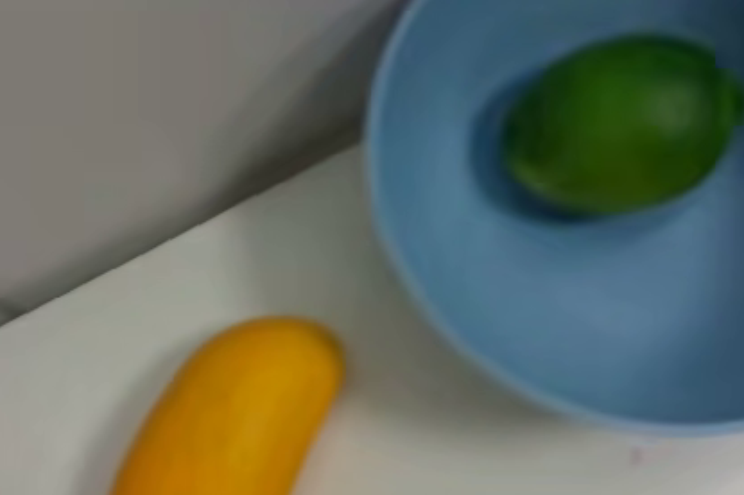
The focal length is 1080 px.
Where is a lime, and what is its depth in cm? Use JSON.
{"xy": [630, 119], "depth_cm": 39.2}
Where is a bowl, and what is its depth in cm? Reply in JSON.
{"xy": [721, 309], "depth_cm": 42.2}
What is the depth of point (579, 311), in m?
0.433
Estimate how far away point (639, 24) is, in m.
0.440
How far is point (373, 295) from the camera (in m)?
0.457
